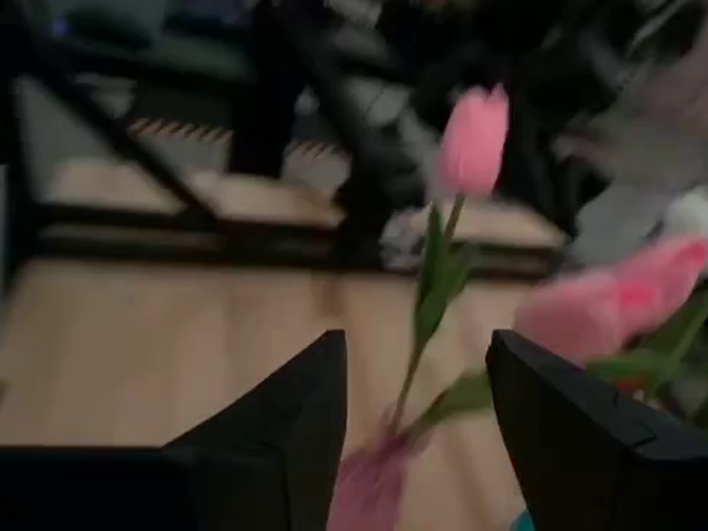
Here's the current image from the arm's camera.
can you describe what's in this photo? a dim, blurry view between two black gripper fingers of pink tulips over a light wooden surface, with dark frame-like bars and clutter behind.
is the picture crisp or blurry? pretty blurry and dim
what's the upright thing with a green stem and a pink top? a pink tulip
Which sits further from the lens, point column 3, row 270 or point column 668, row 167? Point column 668, row 167.
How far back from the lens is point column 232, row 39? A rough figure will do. 843 millimetres.
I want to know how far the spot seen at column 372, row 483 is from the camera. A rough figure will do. 360 millimetres.
